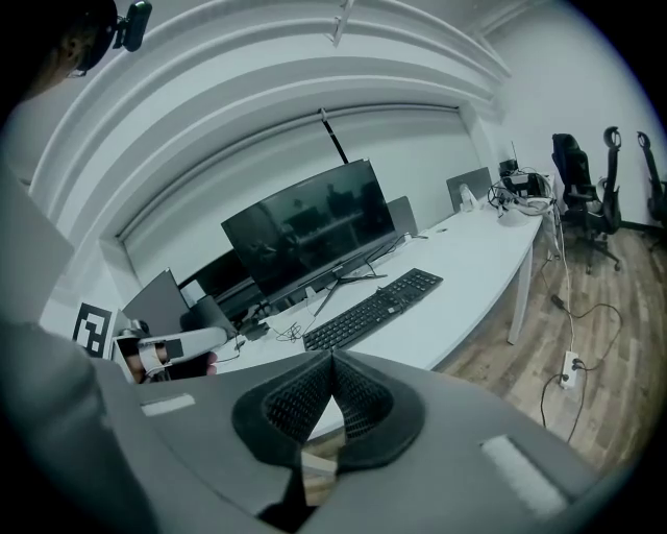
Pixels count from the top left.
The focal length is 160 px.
Out of pixel (306, 342) and pixel (386, 131), which one is the farther away? pixel (386, 131)
How far from pixel (381, 355) is the keyboard at (373, 309), in centimeters? Roughly is fine. 15
Range to pixel (337, 132), in centimeters? Roughly is fine. 93
The keyboard at (373, 309) is how far from the camera, in centimeters? Roughly is fine. 45
